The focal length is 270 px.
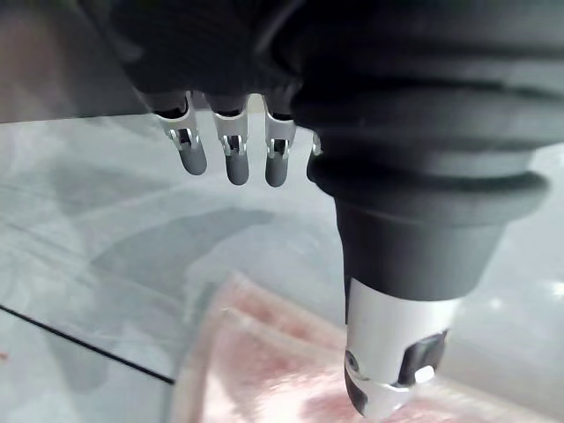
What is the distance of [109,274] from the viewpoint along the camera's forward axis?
0.722 ft

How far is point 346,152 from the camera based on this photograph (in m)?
0.055

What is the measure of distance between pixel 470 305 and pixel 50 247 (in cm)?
33.7

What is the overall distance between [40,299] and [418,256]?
12.49 inches

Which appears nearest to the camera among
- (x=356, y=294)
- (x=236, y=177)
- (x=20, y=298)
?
(x=356, y=294)

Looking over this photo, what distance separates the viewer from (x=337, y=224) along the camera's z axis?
6.5cm

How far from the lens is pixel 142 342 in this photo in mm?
201

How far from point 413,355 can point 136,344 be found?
0.211 m

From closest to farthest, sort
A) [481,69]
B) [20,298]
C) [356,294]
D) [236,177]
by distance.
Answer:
[481,69], [356,294], [236,177], [20,298]

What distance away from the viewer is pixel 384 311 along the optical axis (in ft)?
0.202

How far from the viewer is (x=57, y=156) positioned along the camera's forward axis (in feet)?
0.891

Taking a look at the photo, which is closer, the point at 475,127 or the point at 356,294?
the point at 475,127

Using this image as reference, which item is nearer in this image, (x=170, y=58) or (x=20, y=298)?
(x=170, y=58)

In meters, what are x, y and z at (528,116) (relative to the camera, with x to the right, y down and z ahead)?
(0.039, -0.017, 0.043)

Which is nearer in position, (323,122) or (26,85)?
(323,122)

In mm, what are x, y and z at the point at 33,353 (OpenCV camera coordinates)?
(-222, 118, 226)

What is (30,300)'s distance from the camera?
0.241m

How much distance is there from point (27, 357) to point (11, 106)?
11.60 inches

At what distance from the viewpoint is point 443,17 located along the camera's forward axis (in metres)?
0.037

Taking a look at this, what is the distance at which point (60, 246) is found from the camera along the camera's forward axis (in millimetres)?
243

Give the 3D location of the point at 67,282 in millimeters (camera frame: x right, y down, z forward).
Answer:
(-193, 56, 231)

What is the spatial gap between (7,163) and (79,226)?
0.519 ft

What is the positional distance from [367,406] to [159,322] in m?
0.174
